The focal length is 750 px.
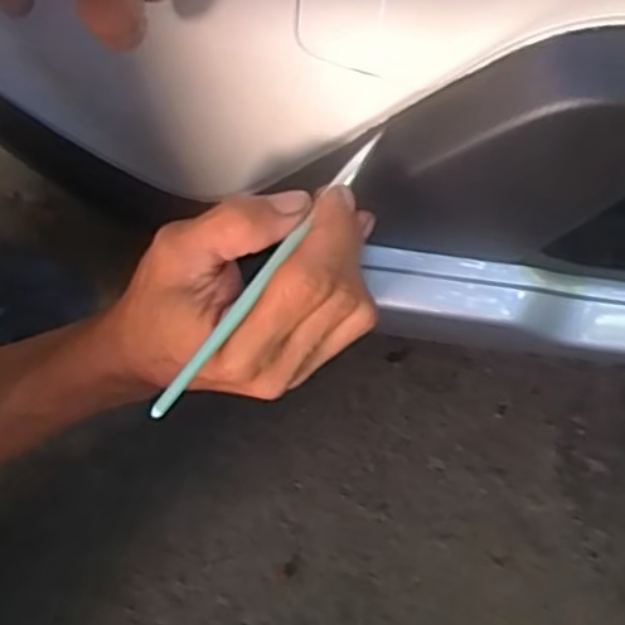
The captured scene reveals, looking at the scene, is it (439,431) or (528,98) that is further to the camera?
(439,431)

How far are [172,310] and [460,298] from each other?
0.508 feet

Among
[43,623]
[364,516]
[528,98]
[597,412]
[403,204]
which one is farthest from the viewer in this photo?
[597,412]

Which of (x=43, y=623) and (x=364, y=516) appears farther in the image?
(x=364, y=516)

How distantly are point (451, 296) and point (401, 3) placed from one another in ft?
0.524

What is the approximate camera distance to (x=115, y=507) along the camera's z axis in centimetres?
66.4

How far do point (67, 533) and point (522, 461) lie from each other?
1.380 feet

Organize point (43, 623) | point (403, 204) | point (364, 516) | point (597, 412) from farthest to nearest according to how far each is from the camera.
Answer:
1. point (597, 412)
2. point (364, 516)
3. point (43, 623)
4. point (403, 204)

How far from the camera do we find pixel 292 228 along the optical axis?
0.298m

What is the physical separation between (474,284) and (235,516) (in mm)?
379

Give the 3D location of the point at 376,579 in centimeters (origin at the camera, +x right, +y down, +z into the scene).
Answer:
(5.4, 22.5, 65.2)

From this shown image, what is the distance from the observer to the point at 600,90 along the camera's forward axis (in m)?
0.267

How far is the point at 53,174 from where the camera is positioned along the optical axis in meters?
0.500

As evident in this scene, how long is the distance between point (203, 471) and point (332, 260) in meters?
0.449

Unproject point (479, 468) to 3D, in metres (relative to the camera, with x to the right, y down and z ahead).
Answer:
(0.157, 0.146, 0.722)

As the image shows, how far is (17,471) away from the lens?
67.2cm

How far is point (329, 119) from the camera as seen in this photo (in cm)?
32.7

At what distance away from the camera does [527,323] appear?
392mm

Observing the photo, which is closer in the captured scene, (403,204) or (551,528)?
(403,204)

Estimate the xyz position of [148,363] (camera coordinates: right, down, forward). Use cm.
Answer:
(-7.1, 2.2, 32.5)

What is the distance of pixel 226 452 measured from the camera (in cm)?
70.3

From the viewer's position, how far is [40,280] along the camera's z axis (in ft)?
1.915

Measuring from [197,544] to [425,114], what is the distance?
46.9 cm
